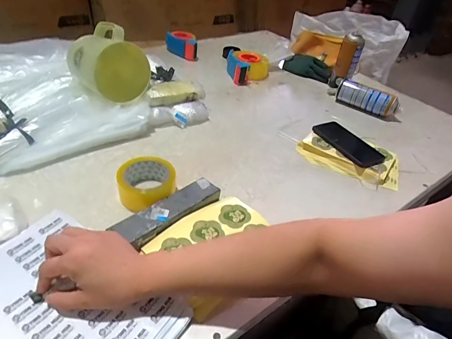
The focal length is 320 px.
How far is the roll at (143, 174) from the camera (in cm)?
57.7
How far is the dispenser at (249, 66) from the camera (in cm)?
108.1
